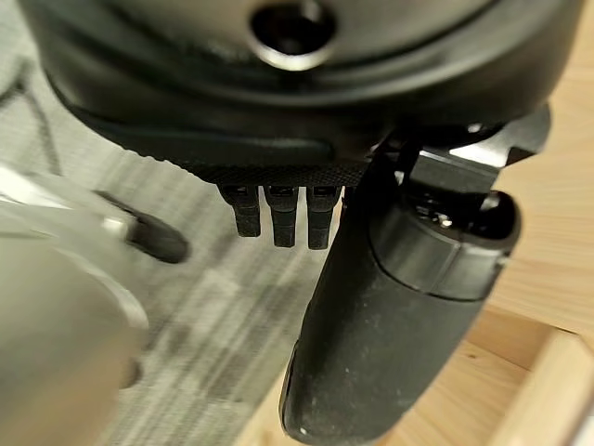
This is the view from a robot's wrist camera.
(1) How far back from the lens is pixel (343, 376)?
Solution: 0.072 m.
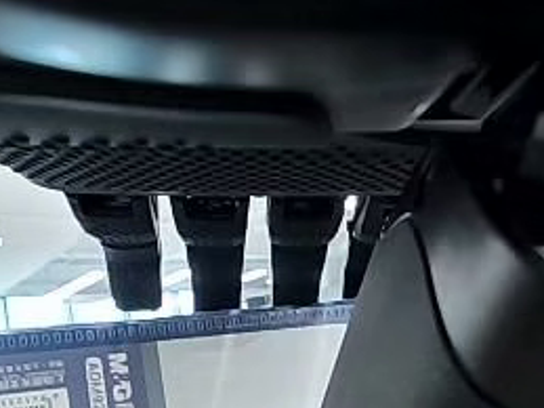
(2) How far back from the lens is pixel (335, 66)?
Solution: 0.055 m.
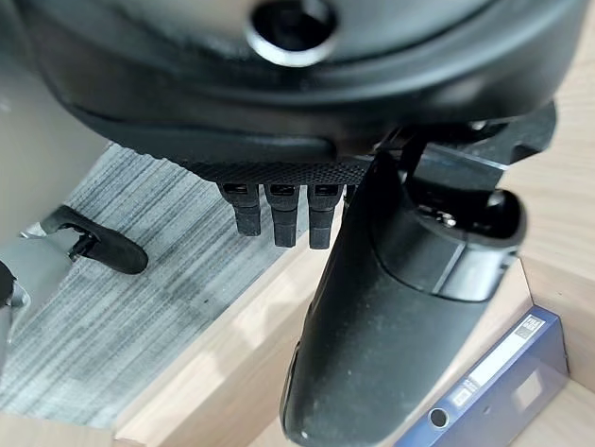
(3) How far back from the lens is pixel (130, 251)?
Solution: 0.565 m.
